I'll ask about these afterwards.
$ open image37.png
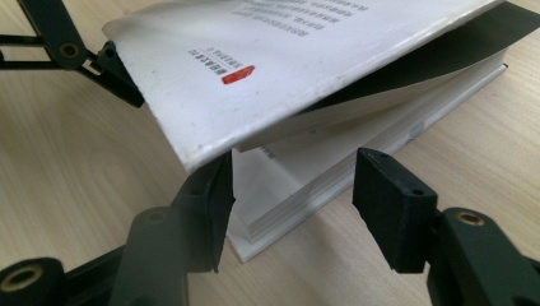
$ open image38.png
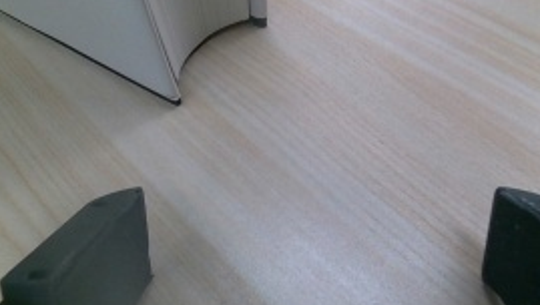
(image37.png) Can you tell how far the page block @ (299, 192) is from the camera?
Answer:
~0.120 m.
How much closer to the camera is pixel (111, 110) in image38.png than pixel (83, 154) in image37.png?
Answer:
0.027 m.
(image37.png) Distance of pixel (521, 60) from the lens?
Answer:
~0.193 m.
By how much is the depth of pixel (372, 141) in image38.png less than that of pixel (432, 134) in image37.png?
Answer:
0.043 m.
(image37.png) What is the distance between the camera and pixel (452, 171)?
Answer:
~0.154 m.
